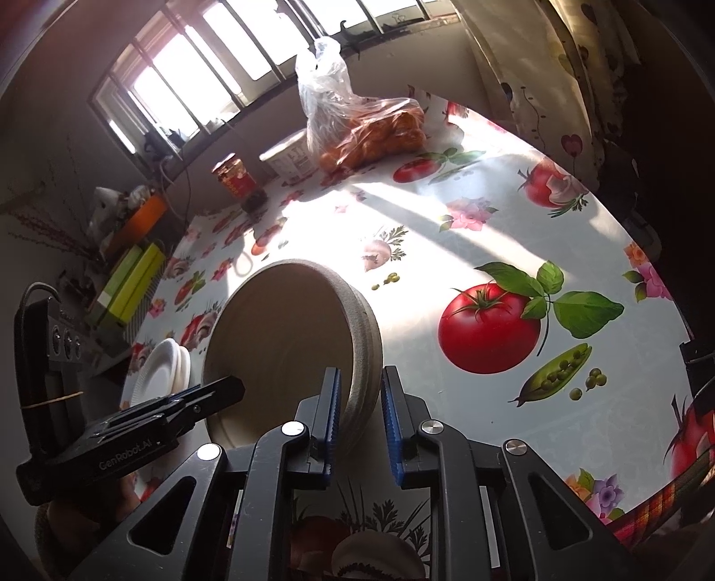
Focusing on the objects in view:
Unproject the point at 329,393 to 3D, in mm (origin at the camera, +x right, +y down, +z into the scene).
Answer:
(-10, 33, 98)

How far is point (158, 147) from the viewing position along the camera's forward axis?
633 mm

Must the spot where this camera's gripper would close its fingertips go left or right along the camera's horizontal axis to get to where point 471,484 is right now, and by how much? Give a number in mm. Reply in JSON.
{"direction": "right", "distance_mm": 27}

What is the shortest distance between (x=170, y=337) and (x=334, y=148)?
0.442m

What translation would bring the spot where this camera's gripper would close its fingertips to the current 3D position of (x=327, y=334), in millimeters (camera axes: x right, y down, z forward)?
(-21, -16, 51)

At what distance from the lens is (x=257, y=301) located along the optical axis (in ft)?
0.600

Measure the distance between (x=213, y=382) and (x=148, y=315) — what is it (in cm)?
52.2

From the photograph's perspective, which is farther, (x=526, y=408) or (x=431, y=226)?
(x=431, y=226)

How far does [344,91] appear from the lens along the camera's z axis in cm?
31.5

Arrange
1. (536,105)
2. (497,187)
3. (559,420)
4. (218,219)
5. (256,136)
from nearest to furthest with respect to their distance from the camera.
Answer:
(559,420) → (497,187) → (536,105) → (256,136) → (218,219)

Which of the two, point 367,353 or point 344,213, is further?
point 344,213

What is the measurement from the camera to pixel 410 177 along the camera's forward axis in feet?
1.069

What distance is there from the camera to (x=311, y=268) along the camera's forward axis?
0.499 feet

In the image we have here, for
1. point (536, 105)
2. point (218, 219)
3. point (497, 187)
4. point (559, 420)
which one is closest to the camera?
point (559, 420)

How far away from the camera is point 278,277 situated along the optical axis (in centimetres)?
17.3

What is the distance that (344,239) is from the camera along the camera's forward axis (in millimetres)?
305

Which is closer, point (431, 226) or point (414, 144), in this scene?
point (431, 226)

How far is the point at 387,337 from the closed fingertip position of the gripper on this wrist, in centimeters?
7.3

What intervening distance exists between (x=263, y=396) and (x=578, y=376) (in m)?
0.203

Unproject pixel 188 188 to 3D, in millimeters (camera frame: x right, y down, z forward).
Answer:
(-552, -377, 721)

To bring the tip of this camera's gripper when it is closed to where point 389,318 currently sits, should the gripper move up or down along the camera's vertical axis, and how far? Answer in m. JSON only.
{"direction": "up", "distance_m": 0.025}

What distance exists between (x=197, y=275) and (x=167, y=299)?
0.121 meters

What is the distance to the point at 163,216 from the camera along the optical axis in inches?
29.33

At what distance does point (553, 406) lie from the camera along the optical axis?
0.114 meters

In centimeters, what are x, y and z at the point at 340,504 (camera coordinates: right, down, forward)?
(-1.0, 12.3, 13.6)

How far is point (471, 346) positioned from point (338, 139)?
1.344 feet

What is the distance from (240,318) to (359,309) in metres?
0.103
